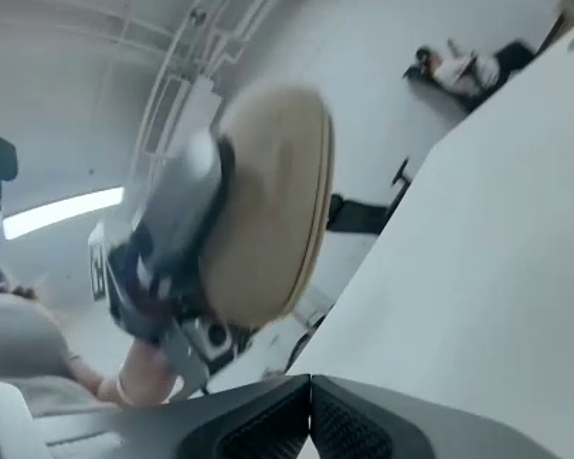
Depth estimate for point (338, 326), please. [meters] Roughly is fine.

~0.38 meters

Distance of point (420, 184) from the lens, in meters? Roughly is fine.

~0.49 meters

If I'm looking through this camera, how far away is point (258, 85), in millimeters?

~2496 millimeters

